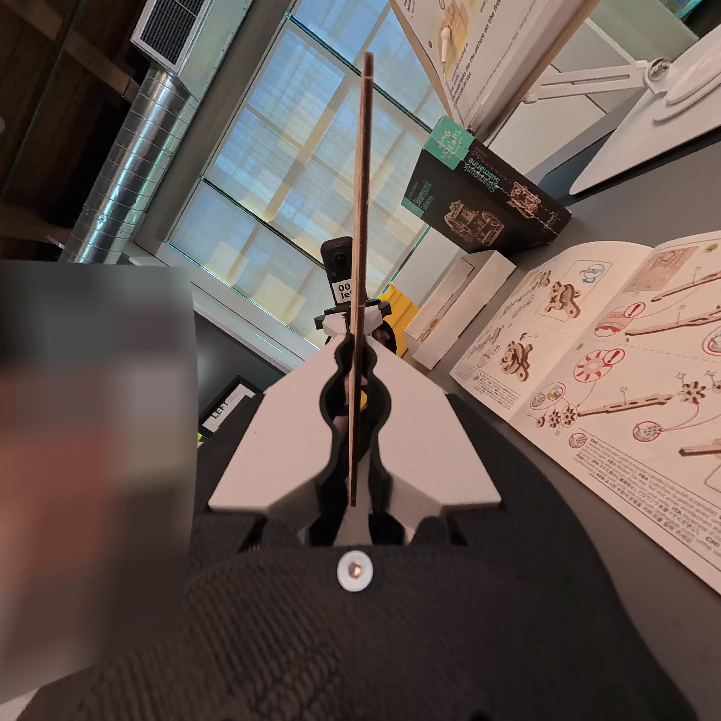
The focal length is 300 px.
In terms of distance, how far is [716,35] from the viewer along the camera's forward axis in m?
0.278

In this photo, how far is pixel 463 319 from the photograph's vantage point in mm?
393

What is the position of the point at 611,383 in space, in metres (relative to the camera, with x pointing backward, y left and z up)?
(-0.156, -0.130, -0.012)

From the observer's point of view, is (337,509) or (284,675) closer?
(284,675)

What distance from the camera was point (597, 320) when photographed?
0.636 ft

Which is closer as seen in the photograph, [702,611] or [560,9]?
[702,611]

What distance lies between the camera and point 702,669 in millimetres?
81

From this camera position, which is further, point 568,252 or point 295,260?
point 295,260

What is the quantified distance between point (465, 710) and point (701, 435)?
0.136 metres

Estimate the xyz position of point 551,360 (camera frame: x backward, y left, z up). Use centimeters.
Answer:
(-20.4, -12.9, 0.0)

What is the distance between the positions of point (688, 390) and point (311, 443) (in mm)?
154

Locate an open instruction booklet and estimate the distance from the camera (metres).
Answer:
(608,394), 0.154 metres

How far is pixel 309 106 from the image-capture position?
2.781 metres

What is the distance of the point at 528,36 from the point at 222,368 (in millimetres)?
1690

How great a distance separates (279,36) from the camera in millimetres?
2673

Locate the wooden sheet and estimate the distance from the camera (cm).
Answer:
(361, 273), 11.9 cm

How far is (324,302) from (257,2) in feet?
8.108

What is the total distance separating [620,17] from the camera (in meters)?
2.228

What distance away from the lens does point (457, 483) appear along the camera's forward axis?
6.8 centimetres

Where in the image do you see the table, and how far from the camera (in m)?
(632, 207), 0.238 m
